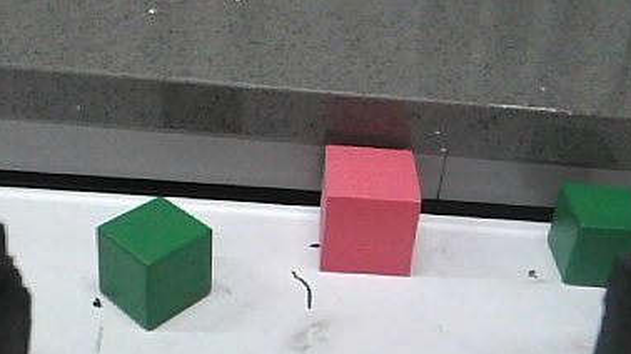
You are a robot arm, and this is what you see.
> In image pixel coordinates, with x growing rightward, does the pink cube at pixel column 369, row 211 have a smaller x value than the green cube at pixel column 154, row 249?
no
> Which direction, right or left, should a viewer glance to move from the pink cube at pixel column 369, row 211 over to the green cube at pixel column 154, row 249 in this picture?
left
